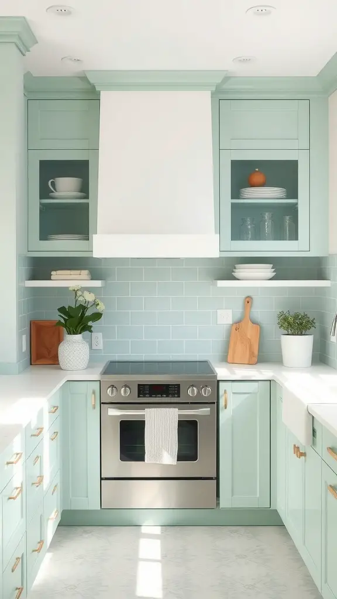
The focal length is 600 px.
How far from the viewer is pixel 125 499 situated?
3557mm

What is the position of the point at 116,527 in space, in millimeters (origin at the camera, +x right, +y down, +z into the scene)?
(-312, 1374, 3611)

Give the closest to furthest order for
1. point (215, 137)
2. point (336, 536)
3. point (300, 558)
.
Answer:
point (336, 536) → point (300, 558) → point (215, 137)

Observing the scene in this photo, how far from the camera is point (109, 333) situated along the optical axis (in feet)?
13.6

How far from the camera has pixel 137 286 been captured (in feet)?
13.6

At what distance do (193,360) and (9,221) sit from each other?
61.9 inches

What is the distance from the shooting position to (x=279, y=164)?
12.5 feet

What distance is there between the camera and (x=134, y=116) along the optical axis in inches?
143

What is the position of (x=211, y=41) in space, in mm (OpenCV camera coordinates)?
(227, -1360, 3162)

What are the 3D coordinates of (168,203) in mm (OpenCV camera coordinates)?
(-2, -576, 3609)

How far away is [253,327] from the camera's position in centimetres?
407

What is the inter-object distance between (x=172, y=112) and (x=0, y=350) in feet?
5.74

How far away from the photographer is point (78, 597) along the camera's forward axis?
2.80 meters

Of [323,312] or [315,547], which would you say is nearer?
[315,547]

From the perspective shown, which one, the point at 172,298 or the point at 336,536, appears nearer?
the point at 336,536

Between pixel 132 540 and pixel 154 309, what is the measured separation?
1.50 meters

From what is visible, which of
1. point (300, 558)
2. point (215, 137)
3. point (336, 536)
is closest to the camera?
point (336, 536)

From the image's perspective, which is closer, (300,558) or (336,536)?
(336,536)

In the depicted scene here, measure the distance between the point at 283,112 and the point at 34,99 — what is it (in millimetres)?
1576

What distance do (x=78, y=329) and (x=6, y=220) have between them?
85 cm

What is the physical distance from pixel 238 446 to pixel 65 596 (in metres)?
1.29

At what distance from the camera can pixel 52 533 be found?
3.13m

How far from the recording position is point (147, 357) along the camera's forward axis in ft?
13.6
